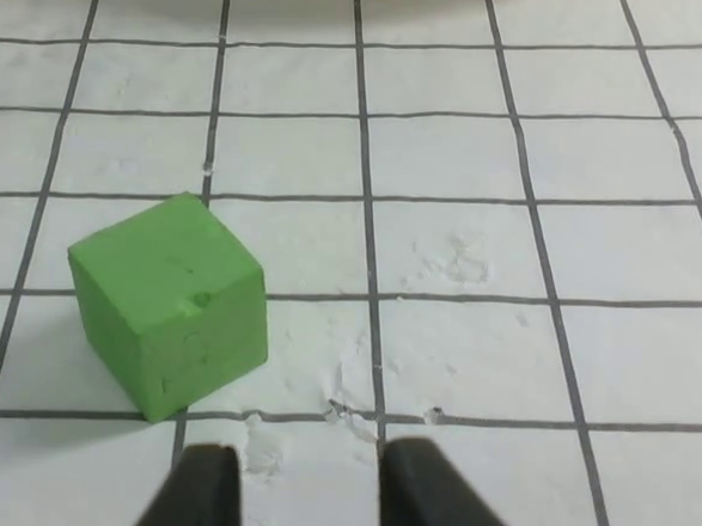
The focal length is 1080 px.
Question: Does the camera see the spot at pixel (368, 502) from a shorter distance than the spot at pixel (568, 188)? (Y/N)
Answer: Y

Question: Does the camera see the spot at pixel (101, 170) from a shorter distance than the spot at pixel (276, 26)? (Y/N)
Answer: Y

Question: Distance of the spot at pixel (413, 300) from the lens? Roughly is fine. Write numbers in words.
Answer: twenty-nine centimetres

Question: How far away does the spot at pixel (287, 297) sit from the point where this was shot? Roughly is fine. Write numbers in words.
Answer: twenty-nine centimetres

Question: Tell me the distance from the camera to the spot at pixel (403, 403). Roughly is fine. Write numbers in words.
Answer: twenty-seven centimetres

